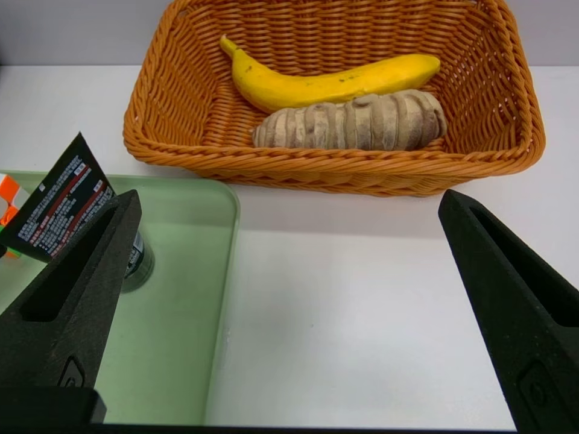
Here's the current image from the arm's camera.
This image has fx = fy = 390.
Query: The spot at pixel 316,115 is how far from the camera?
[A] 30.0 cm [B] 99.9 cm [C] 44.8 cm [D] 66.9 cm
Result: A
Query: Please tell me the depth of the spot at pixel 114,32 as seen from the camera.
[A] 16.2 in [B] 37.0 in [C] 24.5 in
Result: A
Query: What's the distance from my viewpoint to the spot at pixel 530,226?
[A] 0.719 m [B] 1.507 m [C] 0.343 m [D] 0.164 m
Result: C
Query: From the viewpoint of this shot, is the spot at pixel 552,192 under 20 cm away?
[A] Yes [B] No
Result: B
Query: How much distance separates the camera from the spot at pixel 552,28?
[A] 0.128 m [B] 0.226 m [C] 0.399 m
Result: C
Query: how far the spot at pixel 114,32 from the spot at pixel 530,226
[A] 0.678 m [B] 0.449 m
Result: B
